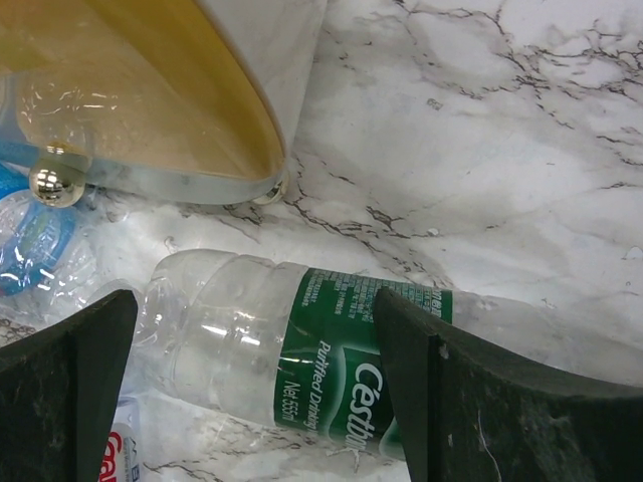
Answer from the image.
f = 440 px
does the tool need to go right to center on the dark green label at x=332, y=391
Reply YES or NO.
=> YES
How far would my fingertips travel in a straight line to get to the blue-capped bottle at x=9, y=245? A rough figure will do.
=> Around 5 inches, I'd say.
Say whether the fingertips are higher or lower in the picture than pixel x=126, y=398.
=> In the picture, the fingertips appear higher than pixel x=126, y=398.
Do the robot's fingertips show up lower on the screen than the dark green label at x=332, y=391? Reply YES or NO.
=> NO.
